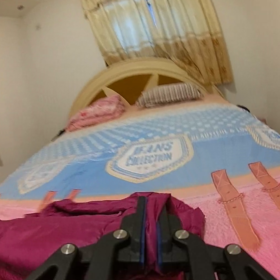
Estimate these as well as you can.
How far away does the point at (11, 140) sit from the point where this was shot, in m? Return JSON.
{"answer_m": 1.634}
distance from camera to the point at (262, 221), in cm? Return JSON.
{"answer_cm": 23.2}
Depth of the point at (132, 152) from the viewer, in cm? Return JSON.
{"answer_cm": 70.2}
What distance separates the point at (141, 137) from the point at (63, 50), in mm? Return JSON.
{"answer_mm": 1846}
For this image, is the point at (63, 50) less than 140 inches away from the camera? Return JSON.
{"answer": true}
